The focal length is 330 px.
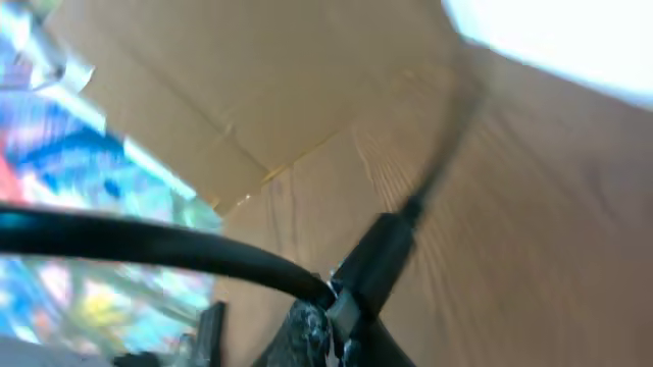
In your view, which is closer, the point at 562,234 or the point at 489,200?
the point at 562,234

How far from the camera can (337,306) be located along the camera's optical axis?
0.073 meters

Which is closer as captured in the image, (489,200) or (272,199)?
(489,200)

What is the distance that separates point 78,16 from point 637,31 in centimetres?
94.0

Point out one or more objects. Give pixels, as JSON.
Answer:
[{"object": "black cord", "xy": [153, 243]}]

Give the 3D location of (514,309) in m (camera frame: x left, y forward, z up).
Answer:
(-0.201, 0.344, -0.134)

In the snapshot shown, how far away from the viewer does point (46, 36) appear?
27.82 inches

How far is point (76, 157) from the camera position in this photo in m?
0.870

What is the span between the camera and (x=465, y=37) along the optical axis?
2.531ft

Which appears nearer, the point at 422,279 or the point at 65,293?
the point at 422,279

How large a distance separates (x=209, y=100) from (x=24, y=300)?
97.5cm

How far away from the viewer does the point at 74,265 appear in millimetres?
1059

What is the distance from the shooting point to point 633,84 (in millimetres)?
403

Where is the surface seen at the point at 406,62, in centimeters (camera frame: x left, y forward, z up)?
(-20.8, 82.6, 29.9)

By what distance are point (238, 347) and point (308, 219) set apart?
27.0 centimetres

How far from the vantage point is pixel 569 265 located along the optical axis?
0.337 metres

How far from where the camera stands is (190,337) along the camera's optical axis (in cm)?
64.0

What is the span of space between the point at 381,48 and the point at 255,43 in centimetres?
29.9
